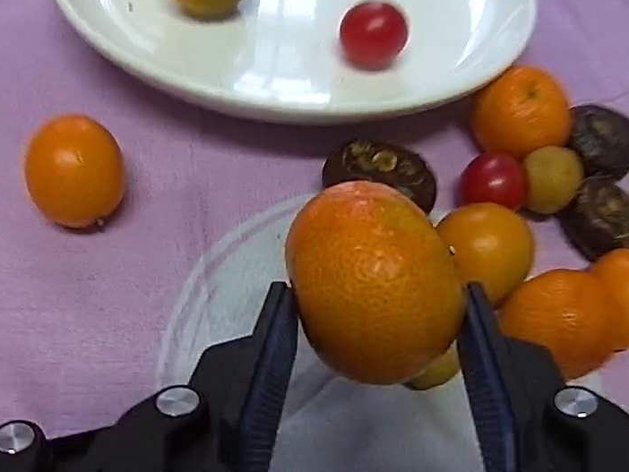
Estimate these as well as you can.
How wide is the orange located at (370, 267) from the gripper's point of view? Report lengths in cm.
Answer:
3.2
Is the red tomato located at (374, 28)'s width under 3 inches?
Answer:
Yes
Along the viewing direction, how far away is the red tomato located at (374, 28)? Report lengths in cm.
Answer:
23.4
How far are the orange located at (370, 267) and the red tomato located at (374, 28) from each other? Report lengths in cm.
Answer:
15.6
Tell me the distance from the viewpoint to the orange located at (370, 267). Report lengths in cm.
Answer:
9.9
